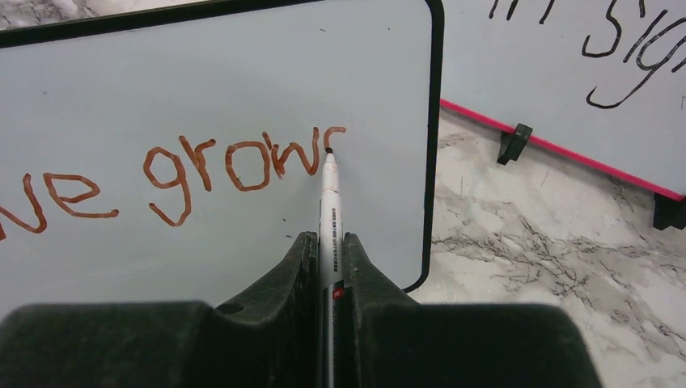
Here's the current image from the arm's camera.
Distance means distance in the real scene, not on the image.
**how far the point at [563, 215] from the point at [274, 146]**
Approximately 11.1 in.

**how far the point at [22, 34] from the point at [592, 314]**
Approximately 16.0 in.

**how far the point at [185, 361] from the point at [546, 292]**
Approximately 13.1 in.

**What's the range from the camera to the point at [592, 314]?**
11.7 in.

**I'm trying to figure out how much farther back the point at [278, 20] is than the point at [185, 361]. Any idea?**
I'd say 4.2 in.

